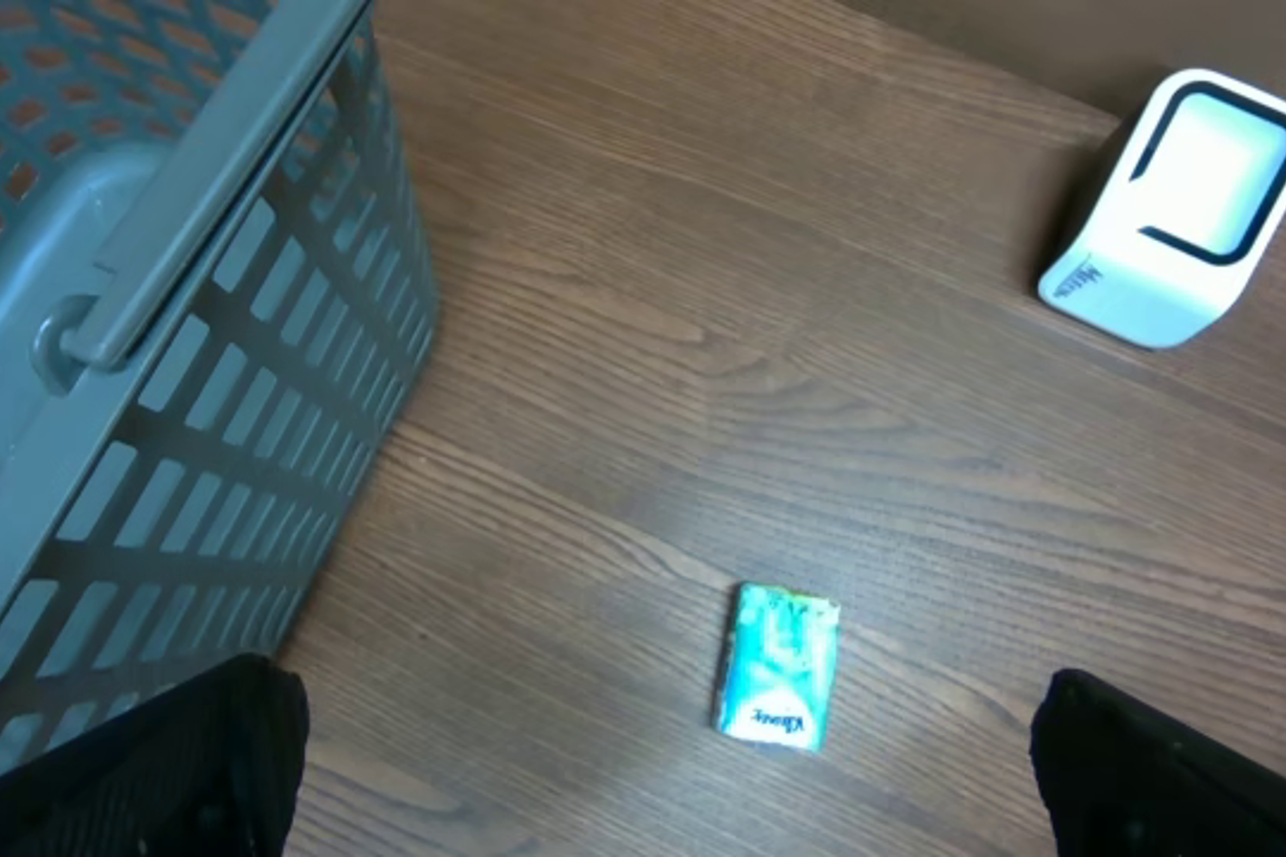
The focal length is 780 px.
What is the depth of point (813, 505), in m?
0.433
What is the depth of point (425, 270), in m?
0.351
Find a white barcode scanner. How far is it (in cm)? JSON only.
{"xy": [1149, 274], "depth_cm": 41.1}
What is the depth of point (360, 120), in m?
0.236
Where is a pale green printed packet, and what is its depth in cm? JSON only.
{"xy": [784, 641], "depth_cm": 38.7}
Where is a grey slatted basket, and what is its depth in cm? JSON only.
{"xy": [170, 296], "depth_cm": 16.2}
